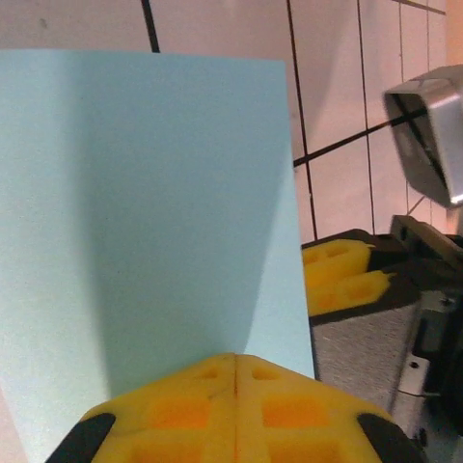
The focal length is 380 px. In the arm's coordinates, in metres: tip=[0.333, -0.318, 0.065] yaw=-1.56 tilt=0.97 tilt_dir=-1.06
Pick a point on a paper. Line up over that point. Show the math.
Paper: at (133, 193)
Where the gripper would land: (104, 330)
Gap right in the picture ≈ -0.024 m, after correcting for the viewing angle (in raw pixels, the point is right of the landing spot)
Gap up in the picture ≈ 0.043 m
Picture right, in the arm's axes = (cos(yaw), sin(yaw)) = (cos(-1.56), sin(-1.56)) = (0.011, -1.000)
Picture up, in the arm's axes = (-sin(yaw), cos(yaw)) = (1.000, 0.011)
Move = gap right · picture right + gap up · picture up = -0.024 · (0.011, -1.000) + 0.043 · (1.000, 0.011) = (0.043, 0.024) m
Target = tip + move = (0.333, -0.318) + (0.043, 0.024) = (0.376, -0.294) m
Distance to move = √(0.043² + 0.024²) = 0.049 m
Already lined up (within 0.02 m)? 0.049 ≥ 0.02, so no
